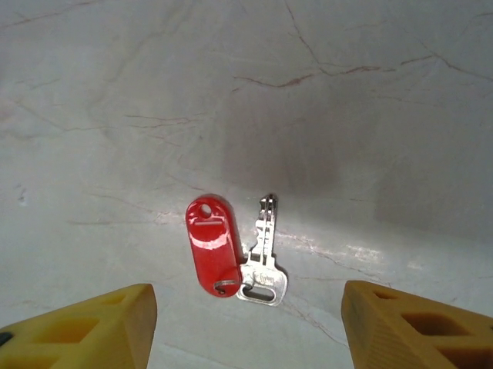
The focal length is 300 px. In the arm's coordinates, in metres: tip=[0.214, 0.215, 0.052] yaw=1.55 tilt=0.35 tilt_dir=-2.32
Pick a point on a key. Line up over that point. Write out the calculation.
Key: at (264, 286)
Where the gripper would land: (272, 245)
Error right in the image: about -0.004 m
Error up in the image: about -0.021 m
Image right, in the arm's axes = (cos(yaw), sin(yaw)) = (cos(1.55), sin(1.55)) = (0.021, 1.000)
Image up, in the arm's axes = (-sin(yaw), cos(yaw)) = (-1.000, 0.021)
Move = error right * image right + error up * image up = -0.004 * (0.021, 1.000) + (-0.021) * (-1.000, 0.021) = (0.021, -0.004) m
Goal = tip + move = (0.214, 0.215) + (0.021, -0.004) = (0.235, 0.211) m
Length of the move = sqrt(0.021^2 + (-0.004)^2) = 0.021 m
Lined up before the move (within 0.02 m)? 0.021 >= 0.02, so no
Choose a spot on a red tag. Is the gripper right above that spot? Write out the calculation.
Red tag: at (209, 218)
Where the gripper would land: (272, 245)
Error right in the image: about -0.027 m
Error up in the image: about 0.010 m
Image right, in the arm's axes = (cos(yaw), sin(yaw)) = (cos(1.55), sin(1.55)) = (0.021, 1.000)
Image up, in the arm's axes = (-sin(yaw), cos(yaw)) = (-1.000, 0.021)
Move = error right * image right + error up * image up = -0.027 * (0.021, 1.000) + 0.010 * (-1.000, 0.021) = (-0.011, -0.027) m
Goal = tip + move = (0.214, 0.215) + (-0.011, -0.027) = (0.203, 0.188) m
Length of the move = sqrt((-0.011)^2 + (-0.027)^2) = 0.029 m
Lined up (within 0.02 m)? 0.029 >= 0.02, so no
